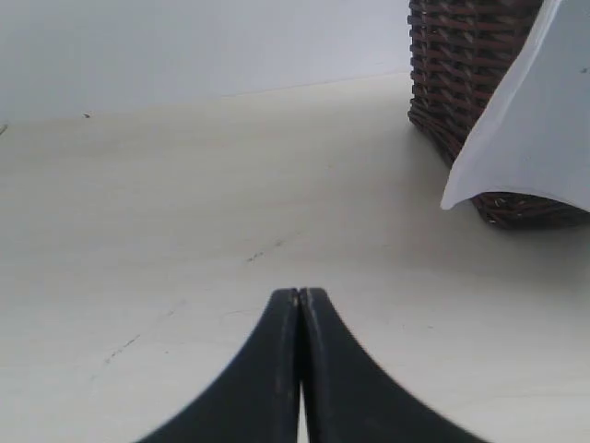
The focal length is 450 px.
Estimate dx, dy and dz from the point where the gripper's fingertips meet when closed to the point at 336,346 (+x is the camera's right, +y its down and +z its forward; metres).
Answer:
(0.007, -0.004, -0.034)

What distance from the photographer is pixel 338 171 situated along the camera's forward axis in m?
0.471

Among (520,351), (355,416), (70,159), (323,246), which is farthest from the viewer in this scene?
(70,159)

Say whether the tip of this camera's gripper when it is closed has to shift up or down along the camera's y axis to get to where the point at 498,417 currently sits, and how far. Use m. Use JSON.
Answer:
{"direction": "down", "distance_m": 0.086}

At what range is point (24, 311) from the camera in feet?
1.169

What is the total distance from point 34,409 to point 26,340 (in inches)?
2.48

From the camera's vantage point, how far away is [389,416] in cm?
6.4

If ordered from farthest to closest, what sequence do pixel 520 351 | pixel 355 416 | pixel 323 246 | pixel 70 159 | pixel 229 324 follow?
pixel 70 159 → pixel 323 246 → pixel 229 324 → pixel 520 351 → pixel 355 416

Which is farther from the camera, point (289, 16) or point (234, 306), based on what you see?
point (289, 16)

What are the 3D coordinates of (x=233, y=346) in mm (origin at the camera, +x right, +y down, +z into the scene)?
(-40, 99, 309)

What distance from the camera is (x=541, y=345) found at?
27.8 centimetres

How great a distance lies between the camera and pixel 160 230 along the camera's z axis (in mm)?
422

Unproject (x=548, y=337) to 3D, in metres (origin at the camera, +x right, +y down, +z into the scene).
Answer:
(0.156, 0.084, 0.281)

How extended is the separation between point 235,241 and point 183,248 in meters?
0.045

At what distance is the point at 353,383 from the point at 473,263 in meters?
0.300

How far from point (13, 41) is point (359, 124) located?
0.459m

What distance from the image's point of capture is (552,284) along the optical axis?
31.9cm

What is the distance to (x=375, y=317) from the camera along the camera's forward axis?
31.4 cm

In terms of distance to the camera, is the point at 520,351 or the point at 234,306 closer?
the point at 520,351

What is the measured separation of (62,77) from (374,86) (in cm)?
43.1

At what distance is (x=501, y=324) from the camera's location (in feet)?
0.974

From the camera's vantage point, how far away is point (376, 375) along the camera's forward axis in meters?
0.076

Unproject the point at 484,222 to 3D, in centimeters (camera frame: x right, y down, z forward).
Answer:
(16.0, 1.8, 38.1)

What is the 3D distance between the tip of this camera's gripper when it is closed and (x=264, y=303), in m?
0.223

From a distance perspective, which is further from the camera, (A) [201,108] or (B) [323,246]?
(A) [201,108]

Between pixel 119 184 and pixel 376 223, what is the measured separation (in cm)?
28.4

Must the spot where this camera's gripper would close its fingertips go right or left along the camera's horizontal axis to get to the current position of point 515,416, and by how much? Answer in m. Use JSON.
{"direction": "right", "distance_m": 0.118}
